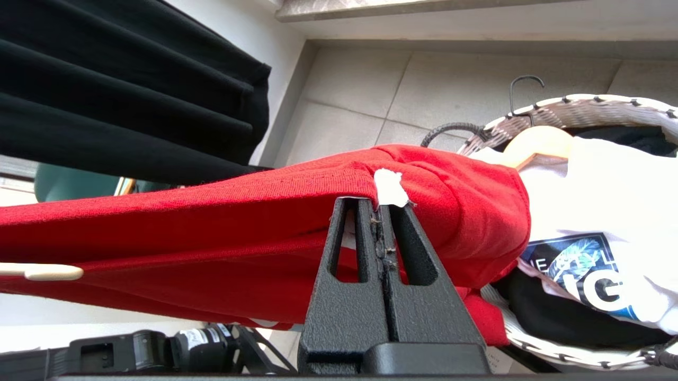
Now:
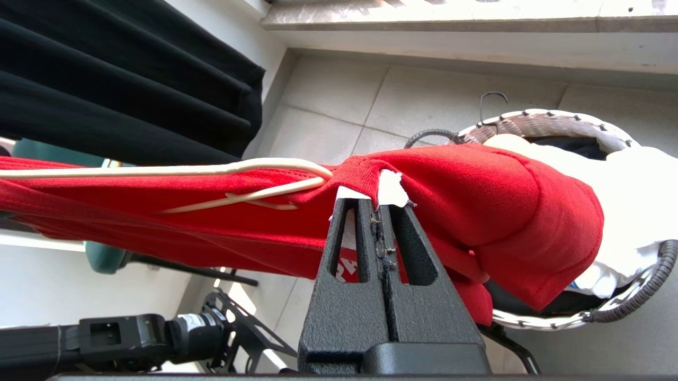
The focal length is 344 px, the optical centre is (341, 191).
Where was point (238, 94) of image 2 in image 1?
[239, 96]
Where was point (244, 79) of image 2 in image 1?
[247, 78]
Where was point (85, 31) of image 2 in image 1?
[68, 35]
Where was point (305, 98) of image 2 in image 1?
[326, 92]
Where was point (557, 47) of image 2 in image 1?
[607, 17]
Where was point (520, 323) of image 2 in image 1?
[561, 357]
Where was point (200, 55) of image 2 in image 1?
[197, 53]
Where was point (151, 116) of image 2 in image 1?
[144, 122]
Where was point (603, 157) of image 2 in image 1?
[669, 152]
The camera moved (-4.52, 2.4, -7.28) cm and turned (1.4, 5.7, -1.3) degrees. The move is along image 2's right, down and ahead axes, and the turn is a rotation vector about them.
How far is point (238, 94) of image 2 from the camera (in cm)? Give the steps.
Match in image 1: (239, 96)
Lens distortion: small
Without the rotation = (239, 96) rotated by (-1.4, -5.7, 1.3) degrees = (204, 99)
Parallax in x = 204 − 238 = -34 px
Pixels from centre = 204 − 341 = -137 px
Depth = (focal length × move right − pixels from centre × move ahead) / parallax = (344 × (-4.52) − (-137) × (-7.28)) / (-34) = (-1554.88 − 997.36) / (-34) = -2552.24 / (-34) = 75.1 cm
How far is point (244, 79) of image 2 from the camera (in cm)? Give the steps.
Match in image 1: (247, 78)
Lens distortion: small
Without the rotation = (247, 78) rotated by (-1.4, -5.7, 1.3) degrees = (213, 81)
Parallax in x = 213 − 244 = -31 px
Pixels from centre = 213 − 341 = -128 px
Depth = (focal length × move right − pixels from centre × move ahead) / parallax = (344 × (-4.52) − (-128) × (-7.28)) / (-31) = (-1554.88 − 931.84) / (-31) = -2486.72 / (-31) = 80.2 cm
